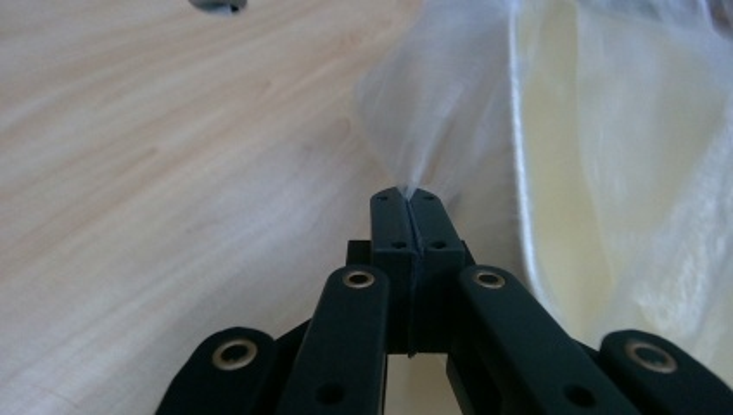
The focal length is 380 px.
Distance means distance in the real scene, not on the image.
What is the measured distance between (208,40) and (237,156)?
4.67 inches

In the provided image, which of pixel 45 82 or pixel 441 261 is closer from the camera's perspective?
pixel 441 261

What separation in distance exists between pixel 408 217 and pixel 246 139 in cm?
18.1

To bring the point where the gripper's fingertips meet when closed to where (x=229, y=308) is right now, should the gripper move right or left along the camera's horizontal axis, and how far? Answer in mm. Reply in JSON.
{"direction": "left", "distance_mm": 80}

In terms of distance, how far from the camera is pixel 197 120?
251mm

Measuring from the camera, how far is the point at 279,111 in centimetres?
27.3

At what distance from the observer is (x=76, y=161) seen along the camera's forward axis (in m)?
0.213

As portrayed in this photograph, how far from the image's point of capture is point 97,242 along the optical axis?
0.193 metres

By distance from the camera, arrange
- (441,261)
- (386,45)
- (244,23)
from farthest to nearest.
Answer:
(386,45)
(244,23)
(441,261)

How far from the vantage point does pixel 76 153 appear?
216mm

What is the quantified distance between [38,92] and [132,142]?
67 mm

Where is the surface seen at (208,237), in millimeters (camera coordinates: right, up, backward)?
(-88, -17, -209)

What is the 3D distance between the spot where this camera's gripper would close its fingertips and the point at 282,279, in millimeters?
114

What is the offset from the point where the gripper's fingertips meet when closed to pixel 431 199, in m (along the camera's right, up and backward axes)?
(0.012, 0.010, -0.009)

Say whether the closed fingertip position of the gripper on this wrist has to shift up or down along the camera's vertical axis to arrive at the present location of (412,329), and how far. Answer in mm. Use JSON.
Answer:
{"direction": "down", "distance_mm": 20}

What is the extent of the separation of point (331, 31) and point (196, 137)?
0.558 ft

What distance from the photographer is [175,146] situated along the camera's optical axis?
235mm

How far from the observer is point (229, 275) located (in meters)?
0.201

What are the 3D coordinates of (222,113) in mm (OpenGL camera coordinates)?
(-100, 65, -259)

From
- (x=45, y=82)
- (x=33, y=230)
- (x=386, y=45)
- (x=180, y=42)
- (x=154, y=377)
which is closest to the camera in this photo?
(x=154, y=377)

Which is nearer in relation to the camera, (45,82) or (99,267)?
(99,267)

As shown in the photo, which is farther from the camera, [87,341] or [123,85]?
[123,85]

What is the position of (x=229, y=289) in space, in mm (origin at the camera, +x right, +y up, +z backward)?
(-72, -43, -197)

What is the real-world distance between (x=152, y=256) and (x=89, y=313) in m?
0.037

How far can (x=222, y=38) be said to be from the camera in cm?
29.9

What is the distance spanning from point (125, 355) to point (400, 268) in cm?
15.5

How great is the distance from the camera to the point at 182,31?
0.956 ft
